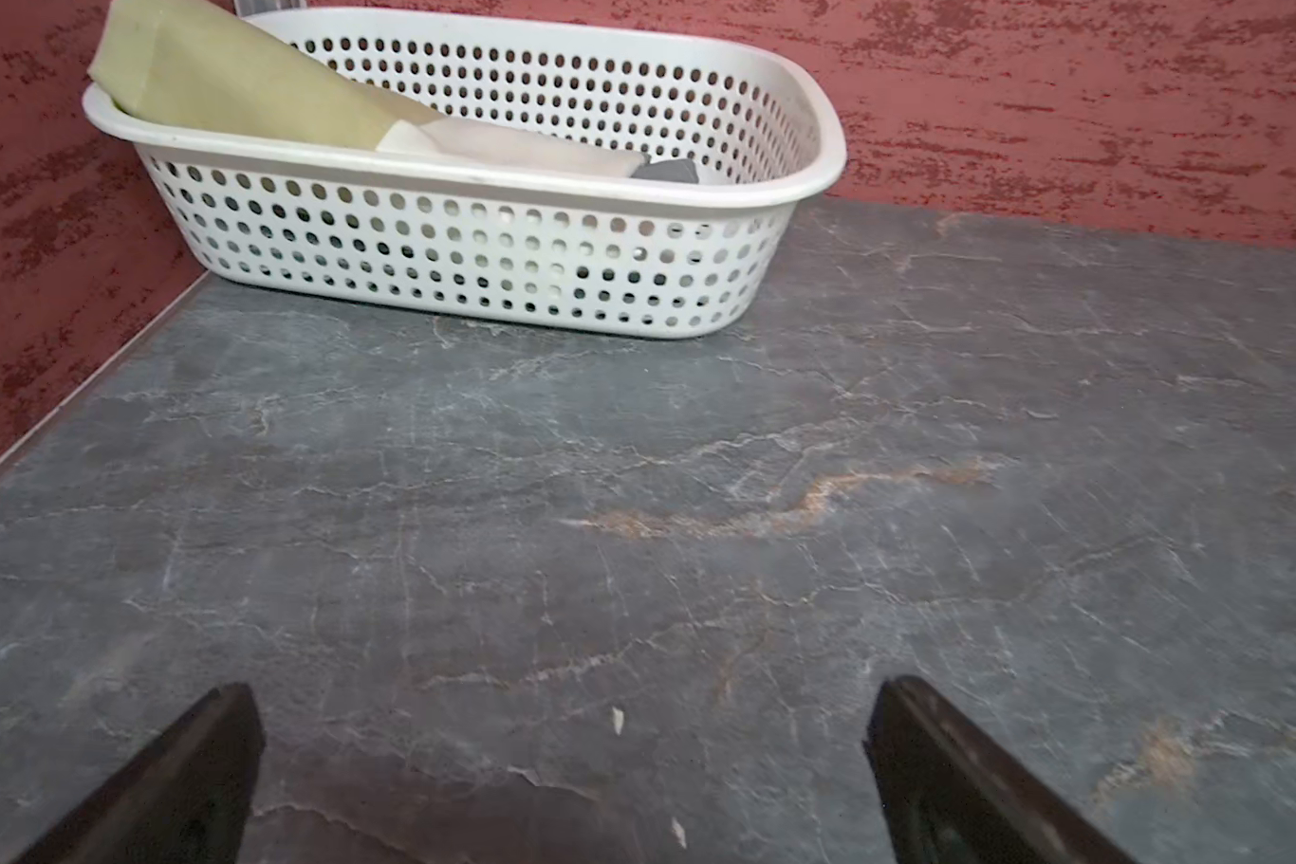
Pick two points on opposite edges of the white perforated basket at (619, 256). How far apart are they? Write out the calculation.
Actual size ≈ 28.8 cm
Edge pixels: (99, 128), (799, 200)
Size in the image = √((799 - 99)² + (200 - 128)²) = 704 px
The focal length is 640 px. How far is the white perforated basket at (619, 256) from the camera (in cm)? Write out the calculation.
Depth = focal length · actual size / size in the image = 640 · 28.8 / 704 = 26.2 cm
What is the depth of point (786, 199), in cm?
24.6
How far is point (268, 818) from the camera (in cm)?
16.0
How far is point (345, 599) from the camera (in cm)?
20.6
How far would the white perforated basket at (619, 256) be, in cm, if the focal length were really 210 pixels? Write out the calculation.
Depth = focal length · actual size / size in the image = 210 · 28.8 / 704 = 8.6 cm
